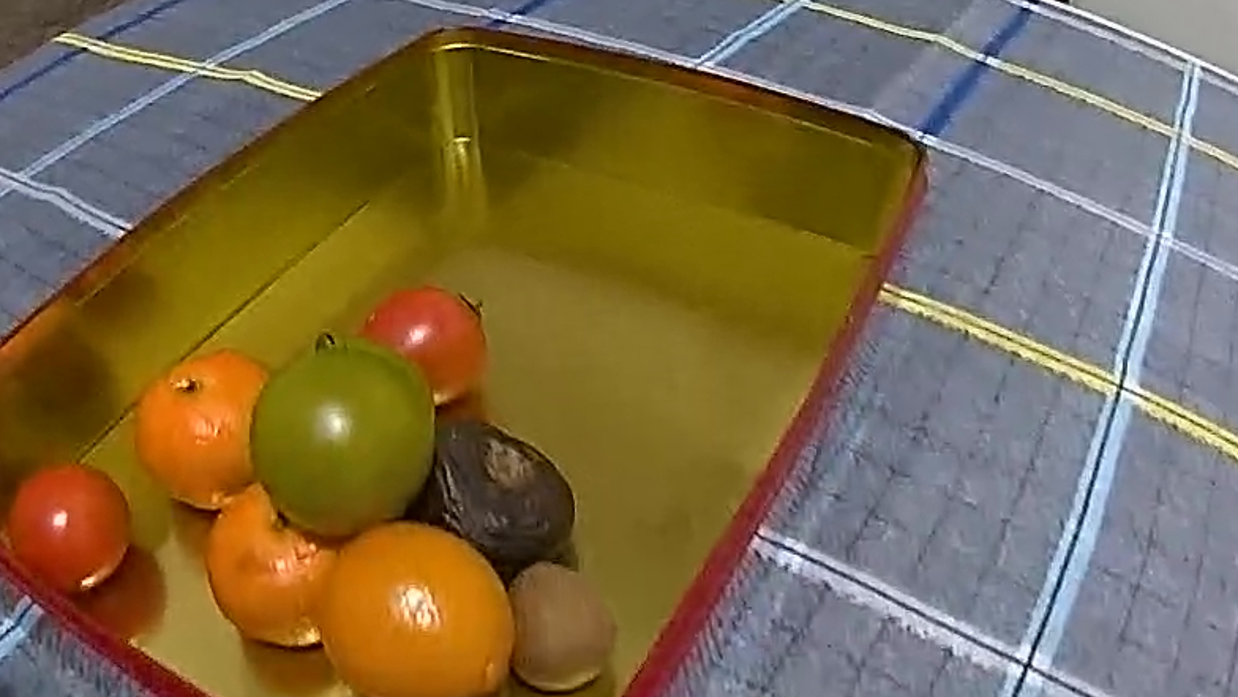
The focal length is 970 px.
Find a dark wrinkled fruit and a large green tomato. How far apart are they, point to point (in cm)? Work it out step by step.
Dark wrinkled fruit: at (499, 493), depth ≈ 20.3 cm
Large green tomato: at (341, 429), depth ≈ 17.8 cm
Offset across the image ≈ 3.1 cm
Depth offset = 20.3 − 17.8 = 2.5 cm
Total distance = √(offset across the image² + depth offset²) = √(3.1² + 2.5²) = 4.0 cm
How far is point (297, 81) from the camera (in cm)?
39.7
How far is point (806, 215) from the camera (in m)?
0.300
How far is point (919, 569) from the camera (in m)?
0.222
